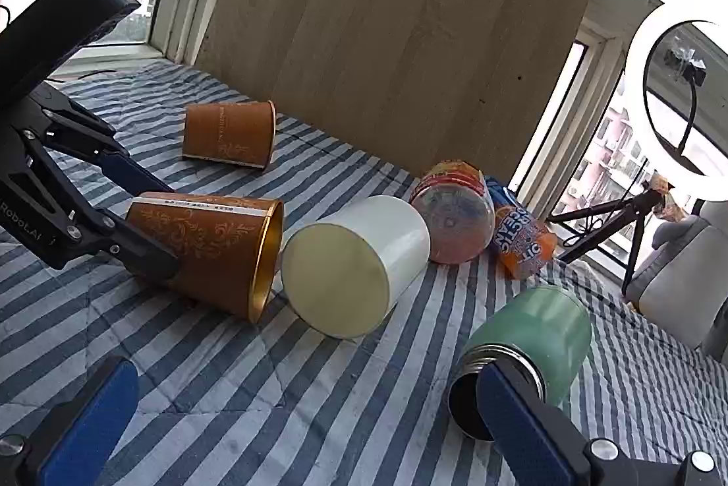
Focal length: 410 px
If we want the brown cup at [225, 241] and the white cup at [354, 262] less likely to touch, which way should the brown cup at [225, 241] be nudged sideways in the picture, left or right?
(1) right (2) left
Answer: (2) left
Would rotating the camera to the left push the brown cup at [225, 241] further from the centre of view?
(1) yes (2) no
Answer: (2) no
